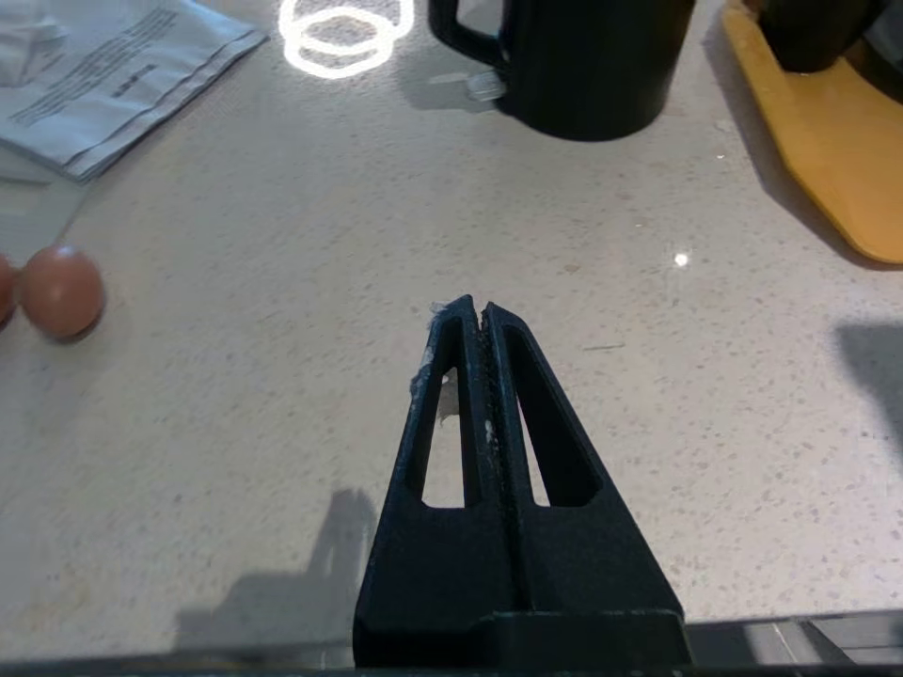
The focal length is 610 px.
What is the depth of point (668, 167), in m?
0.438
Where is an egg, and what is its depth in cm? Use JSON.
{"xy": [59, 275], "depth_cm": 36.3}
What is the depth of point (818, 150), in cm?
41.0
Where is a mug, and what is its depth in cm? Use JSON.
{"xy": [582, 55], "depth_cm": 39.6}
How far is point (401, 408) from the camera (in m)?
0.349
